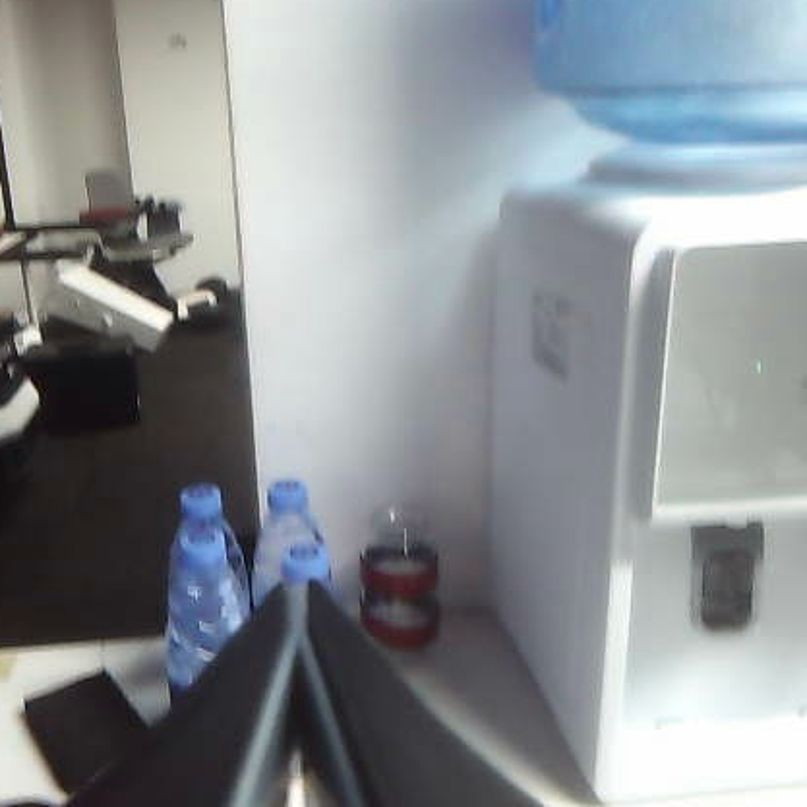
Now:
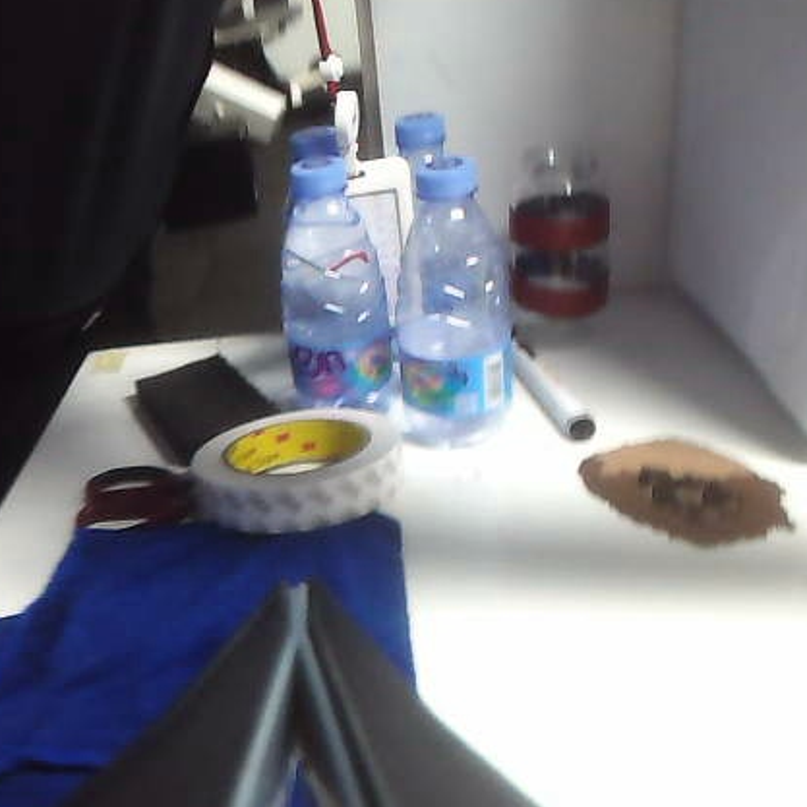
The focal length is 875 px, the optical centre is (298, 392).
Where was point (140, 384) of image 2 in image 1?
[28, 704]
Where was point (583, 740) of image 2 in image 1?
out of view
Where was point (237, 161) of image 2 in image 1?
[121, 374]
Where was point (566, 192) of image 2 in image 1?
[404, 545]
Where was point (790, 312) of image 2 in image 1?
[569, 677]
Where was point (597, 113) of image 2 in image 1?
[428, 476]
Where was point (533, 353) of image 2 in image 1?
hidden
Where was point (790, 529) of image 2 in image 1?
out of view
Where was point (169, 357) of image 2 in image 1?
[56, 666]
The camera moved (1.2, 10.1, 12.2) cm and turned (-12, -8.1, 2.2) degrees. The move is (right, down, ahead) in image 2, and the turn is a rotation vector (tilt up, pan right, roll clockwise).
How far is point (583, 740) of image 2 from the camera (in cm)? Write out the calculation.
Match in image 1: out of view, so can't triangulate
Depth ≈ 33.7 cm
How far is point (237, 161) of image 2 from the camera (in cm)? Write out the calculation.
Match in image 1: (121, 374)
Lens distortion: small
Corrected for the turn = (121, 374) rotated by (12, 8.1, -2.2) degrees = (240, 194)
Shift in y = 194 - 161 = 33 px
Pixels from centre = 194 - 392 = -198 px
Depth = (focal length · move down - pixels from centre · move ahead) / shift = (875 · 10.1 - (-198) · 12.2) / 33 = (8837.5 - (-2415.6)) / 33 = 11253.1 / 33 = 341.0 cm
